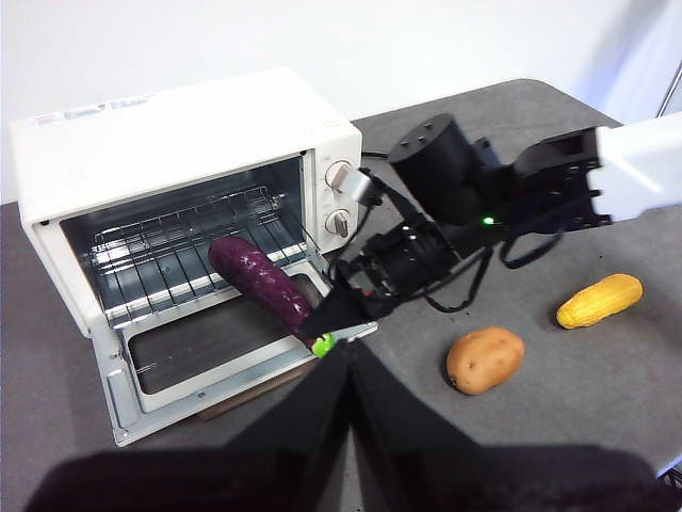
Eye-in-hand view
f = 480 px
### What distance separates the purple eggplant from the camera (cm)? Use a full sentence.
The picture puts the purple eggplant at a depth of 53.6cm.

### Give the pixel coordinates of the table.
column 628, row 373

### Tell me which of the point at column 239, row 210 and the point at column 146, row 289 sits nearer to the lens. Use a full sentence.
Comparing the point at column 239, row 210 and the point at column 146, row 289, the smaller distance from the camera belongs to the point at column 146, row 289.

